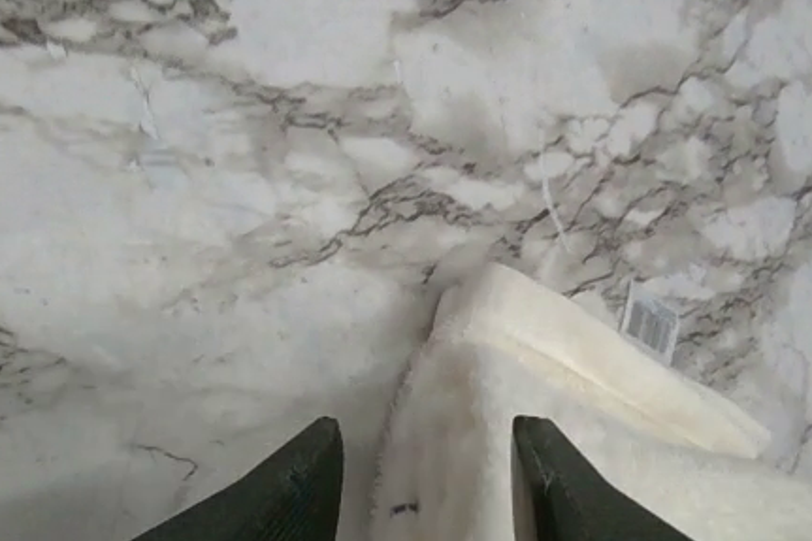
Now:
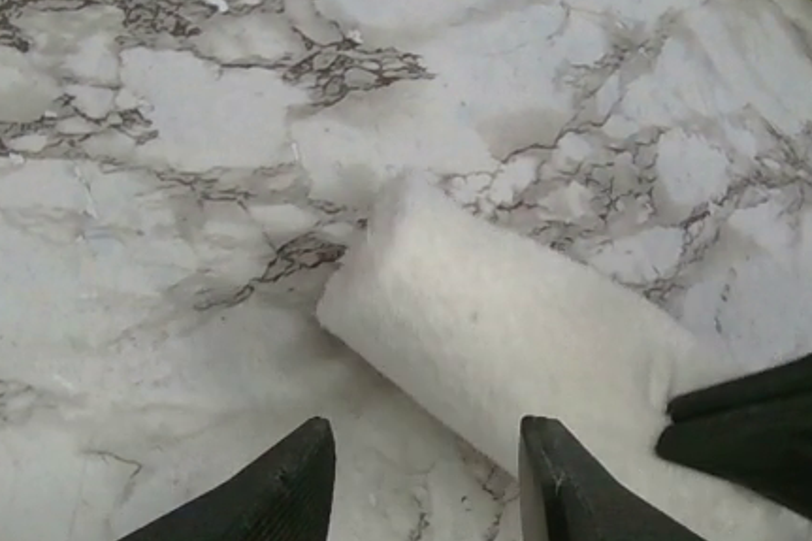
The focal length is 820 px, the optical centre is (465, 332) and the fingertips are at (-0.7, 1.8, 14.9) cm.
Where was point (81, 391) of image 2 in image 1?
[127, 367]
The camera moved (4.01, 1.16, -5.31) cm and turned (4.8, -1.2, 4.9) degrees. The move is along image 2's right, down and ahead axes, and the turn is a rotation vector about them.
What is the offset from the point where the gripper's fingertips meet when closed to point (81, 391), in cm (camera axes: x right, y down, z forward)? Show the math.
In image 1: (127, 367)
Lens distortion: small
Corrected for the turn = (127, 367) rotated by (-4.8, 1.2, -4.9) degrees = (151, 464)
Shift in y = 464 - 391 = 73 px
Pixels from centre = 464 - 332 = 132 px
Depth = (focal length * move down - pixels from centre * move ahead) / shift = (820 * 1.16 - 132 * (-5.31)) / 73 = (951.2 - (-700.92)) / 73 = 1652.12 / 73 = 22.6 cm
Right of the camera = (x - centre x) * depth / focal length = (81 - 465) * 22.6 / 820 = -10.6 cm
Down from the camera = (y - centre y) * depth / focal length = (391 - 332) * 22.6 / 820 = 1.6 cm
From the fingertips = (right, down, depth) - fingertips = (-10.6, 1.6, 22.6) - (-0.7, 1.8, 14.9) = (-9.9, -0.2, 7.7) cm
Is that point where the fingertips would close? no
